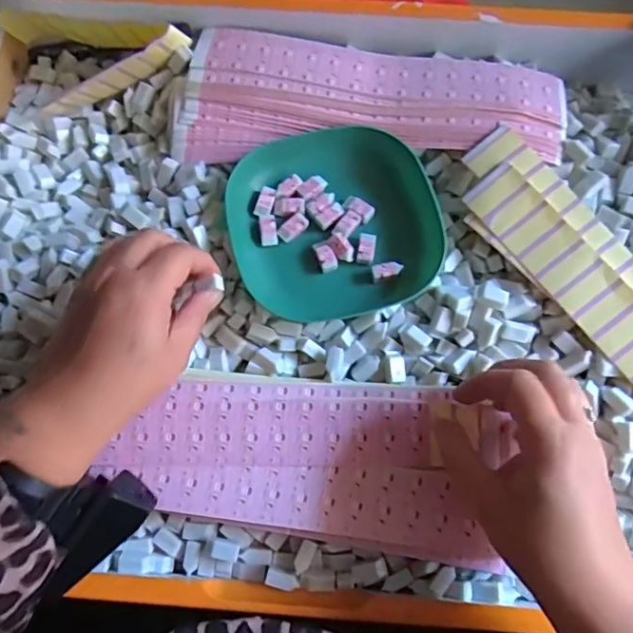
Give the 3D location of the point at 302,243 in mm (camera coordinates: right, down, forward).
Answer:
(-10, -51, 380)

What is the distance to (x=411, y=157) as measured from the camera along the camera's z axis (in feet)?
1.216

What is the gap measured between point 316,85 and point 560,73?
19.0cm

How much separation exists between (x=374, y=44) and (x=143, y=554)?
39.4 centimetres

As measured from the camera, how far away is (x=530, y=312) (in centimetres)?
35.8

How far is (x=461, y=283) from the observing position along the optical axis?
1.215 ft

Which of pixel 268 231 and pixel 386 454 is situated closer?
pixel 386 454

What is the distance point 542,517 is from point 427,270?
16.4 centimetres

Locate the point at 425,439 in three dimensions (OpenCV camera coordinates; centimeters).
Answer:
(6.7, 7.6, 33.5)

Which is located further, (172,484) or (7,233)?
(7,233)

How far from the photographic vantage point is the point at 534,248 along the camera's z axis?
0.354 meters

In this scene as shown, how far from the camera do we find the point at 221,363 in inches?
14.22

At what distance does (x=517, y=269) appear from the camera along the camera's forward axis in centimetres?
35.6

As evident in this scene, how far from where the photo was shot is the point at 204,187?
383 mm

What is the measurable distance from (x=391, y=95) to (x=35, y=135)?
266mm

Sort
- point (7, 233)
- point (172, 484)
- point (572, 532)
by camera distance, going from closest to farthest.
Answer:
point (572, 532)
point (172, 484)
point (7, 233)

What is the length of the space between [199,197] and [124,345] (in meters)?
0.141

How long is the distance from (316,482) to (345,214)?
0.181m

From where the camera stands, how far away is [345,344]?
1.199 feet

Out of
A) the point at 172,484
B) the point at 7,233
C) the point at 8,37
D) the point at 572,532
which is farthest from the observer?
the point at 8,37

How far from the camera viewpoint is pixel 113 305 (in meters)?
0.284

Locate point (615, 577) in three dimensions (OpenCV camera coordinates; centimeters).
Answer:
(13.5, 11.8, 24.5)
